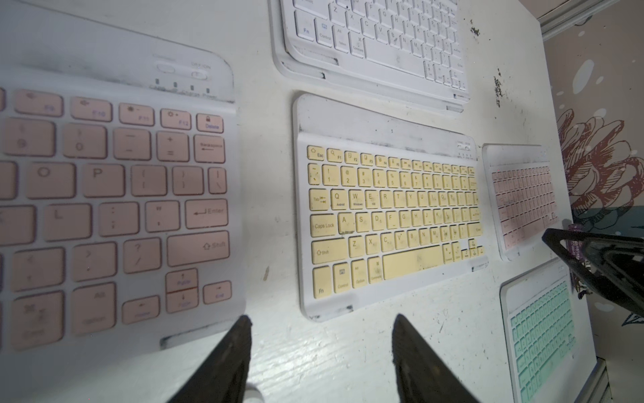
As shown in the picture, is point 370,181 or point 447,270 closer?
point 370,181

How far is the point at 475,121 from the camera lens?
30.8cm

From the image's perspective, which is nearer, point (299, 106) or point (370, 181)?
point (299, 106)

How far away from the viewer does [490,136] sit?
0.325 metres

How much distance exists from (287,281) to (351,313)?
0.058 metres

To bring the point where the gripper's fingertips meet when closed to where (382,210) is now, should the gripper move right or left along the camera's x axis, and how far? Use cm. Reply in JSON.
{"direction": "right", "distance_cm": 5.4}

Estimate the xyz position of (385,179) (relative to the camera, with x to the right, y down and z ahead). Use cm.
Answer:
(5.9, -1.6, 20.4)

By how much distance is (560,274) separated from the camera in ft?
1.313

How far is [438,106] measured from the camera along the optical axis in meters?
0.256

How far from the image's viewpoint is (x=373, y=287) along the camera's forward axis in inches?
7.19

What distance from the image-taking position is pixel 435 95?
24.2cm

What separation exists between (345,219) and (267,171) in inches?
2.70

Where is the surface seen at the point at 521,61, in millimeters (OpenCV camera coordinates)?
(386, -246, 432)

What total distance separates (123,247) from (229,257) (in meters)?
0.047

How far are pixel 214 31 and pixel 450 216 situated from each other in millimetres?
262

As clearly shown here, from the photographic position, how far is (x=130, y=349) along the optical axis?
3.95 inches

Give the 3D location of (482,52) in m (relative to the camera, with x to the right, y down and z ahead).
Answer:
(0.250, -0.209, 0.345)

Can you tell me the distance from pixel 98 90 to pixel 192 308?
0.105 m

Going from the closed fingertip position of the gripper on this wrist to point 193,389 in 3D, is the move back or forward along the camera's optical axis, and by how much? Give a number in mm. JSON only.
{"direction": "back", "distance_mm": 35}

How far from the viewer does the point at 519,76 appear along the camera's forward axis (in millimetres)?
420

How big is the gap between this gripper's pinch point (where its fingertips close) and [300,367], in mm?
73

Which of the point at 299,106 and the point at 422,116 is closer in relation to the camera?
the point at 299,106

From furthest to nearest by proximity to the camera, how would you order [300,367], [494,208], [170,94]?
[494,208] → [300,367] → [170,94]

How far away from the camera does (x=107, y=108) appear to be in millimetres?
104

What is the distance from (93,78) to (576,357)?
700 mm

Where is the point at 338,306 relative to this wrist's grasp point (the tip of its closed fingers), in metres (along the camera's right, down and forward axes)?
(0.013, 0.023, 0.068)

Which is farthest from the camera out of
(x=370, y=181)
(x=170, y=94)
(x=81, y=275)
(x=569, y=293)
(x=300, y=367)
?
(x=569, y=293)
